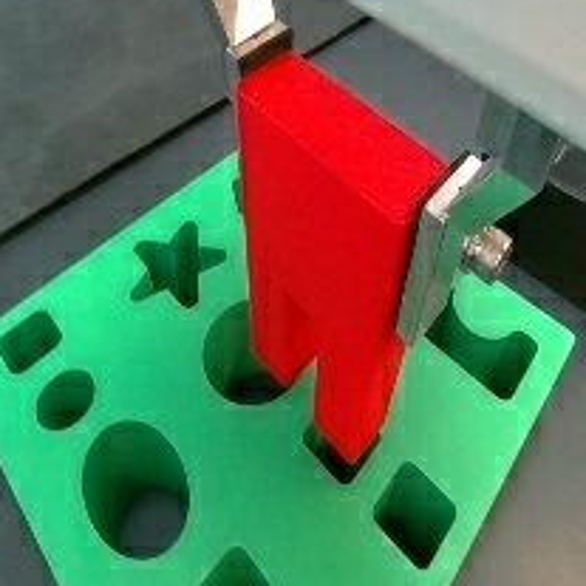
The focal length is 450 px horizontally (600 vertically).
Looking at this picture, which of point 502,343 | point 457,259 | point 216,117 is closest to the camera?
point 457,259

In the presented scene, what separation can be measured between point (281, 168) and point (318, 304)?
3.6cm

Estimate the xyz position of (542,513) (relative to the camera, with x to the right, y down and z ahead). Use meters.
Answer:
(0.130, 0.087, 0.222)

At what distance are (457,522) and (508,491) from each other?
7.6cm

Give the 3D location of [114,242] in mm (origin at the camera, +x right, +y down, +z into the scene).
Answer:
(-106, -23, 268)

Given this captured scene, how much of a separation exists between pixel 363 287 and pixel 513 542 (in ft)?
0.522

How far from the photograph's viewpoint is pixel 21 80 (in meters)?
0.357

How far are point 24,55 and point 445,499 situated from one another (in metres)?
0.387

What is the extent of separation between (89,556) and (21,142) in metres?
0.282

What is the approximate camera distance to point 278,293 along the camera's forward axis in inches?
6.57

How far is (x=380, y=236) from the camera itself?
0.370ft

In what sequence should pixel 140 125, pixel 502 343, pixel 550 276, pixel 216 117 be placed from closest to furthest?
pixel 502 343 → pixel 550 276 → pixel 140 125 → pixel 216 117

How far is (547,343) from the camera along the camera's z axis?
0.723 ft

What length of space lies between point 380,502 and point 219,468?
0.070m

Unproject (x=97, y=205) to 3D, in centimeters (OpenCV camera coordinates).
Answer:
(-16.0, -5.4, 37.0)

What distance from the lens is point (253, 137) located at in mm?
137

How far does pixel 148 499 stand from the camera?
0.233 m

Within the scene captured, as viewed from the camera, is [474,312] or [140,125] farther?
[140,125]

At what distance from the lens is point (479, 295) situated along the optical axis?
0.239m

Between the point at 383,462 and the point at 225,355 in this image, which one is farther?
the point at 225,355

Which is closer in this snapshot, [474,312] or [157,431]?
[157,431]

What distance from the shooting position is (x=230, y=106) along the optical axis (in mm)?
453

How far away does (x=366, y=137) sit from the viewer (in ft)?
0.399
